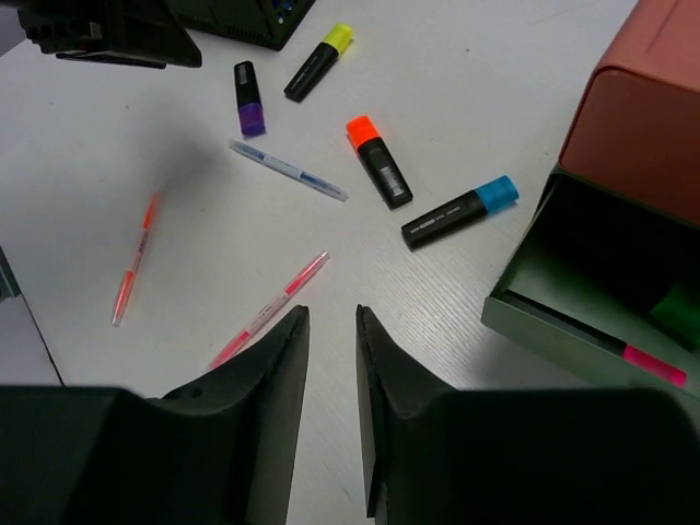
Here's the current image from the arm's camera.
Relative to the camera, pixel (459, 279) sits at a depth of 368 mm.
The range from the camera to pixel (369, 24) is 500 mm.
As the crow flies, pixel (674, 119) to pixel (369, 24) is 420 mm.
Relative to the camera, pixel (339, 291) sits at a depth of 385 mm.
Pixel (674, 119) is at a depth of 164 mm.
